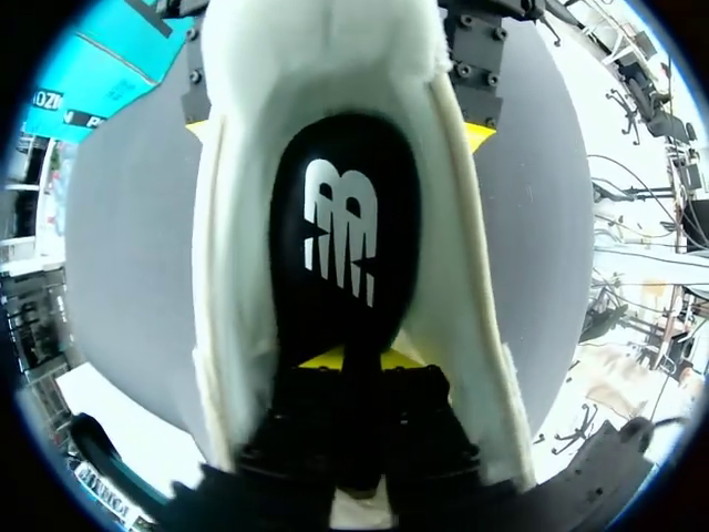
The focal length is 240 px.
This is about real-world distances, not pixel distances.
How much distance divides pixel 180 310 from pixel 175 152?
0.120 metres

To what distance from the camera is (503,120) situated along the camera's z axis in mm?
122

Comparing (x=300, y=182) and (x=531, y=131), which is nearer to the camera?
(x=300, y=182)

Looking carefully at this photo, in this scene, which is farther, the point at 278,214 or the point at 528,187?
the point at 528,187

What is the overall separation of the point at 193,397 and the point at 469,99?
0.887 ft

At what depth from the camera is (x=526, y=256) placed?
131 millimetres

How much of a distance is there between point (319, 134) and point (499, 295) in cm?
14.1

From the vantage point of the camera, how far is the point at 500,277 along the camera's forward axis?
132 mm

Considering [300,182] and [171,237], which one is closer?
[300,182]

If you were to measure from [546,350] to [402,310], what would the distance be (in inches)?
6.14

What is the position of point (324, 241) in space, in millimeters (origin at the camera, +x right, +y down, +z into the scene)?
(-14, -8, 95)

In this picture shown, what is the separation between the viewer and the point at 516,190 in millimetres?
127

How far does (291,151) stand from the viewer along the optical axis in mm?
87

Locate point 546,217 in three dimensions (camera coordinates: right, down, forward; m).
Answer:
(0.138, -0.032, 0.129)

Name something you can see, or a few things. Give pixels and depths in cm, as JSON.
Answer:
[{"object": "black insole", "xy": [345, 233], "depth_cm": 9.4}]

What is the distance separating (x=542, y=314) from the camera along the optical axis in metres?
0.136

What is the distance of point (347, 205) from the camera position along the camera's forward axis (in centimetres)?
9.2

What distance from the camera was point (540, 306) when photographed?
0.135m
